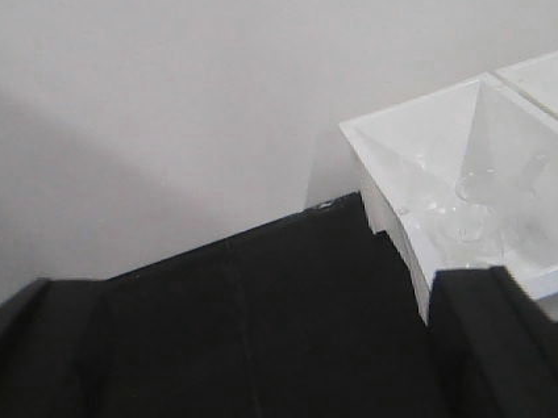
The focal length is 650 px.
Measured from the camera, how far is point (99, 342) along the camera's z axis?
10.6 cm

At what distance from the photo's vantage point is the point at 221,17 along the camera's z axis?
608mm

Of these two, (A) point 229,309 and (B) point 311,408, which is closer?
(B) point 311,408

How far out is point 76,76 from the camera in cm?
61.4

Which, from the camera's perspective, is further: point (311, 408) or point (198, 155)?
point (198, 155)

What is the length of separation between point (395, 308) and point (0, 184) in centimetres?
40.5

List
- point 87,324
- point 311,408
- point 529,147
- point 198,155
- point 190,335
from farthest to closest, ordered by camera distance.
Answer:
point 198,155
point 190,335
point 529,147
point 311,408
point 87,324

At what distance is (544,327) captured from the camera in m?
0.095

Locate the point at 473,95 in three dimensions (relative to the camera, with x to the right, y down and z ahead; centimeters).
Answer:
(19.0, -11.1, 62.7)

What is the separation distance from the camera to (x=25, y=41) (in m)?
0.590

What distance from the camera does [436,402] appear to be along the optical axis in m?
0.485

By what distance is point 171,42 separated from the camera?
613 millimetres

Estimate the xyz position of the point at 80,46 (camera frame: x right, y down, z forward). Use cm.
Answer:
(-18.7, -15.3, 60.0)

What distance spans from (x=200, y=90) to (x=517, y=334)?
576 millimetres

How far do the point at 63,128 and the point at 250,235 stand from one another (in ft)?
0.749

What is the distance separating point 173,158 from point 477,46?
339 millimetres

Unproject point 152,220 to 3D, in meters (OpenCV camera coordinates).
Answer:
(-0.137, 0.012, 0.706)

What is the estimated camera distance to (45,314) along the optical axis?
10.1 cm

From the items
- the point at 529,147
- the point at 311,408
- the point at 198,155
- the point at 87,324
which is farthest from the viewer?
the point at 198,155

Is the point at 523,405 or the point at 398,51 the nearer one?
the point at 523,405

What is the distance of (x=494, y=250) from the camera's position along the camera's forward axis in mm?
575

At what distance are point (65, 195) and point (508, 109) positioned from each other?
44.4cm

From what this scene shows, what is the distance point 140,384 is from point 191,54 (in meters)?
0.307
